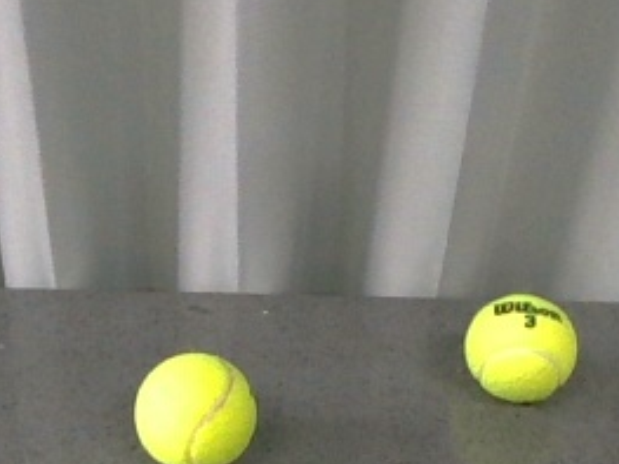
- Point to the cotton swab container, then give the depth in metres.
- I'd need a view that shows the cotton swab container, and this one doesn't.
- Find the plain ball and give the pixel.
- <194, 413>
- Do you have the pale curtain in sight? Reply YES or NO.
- YES
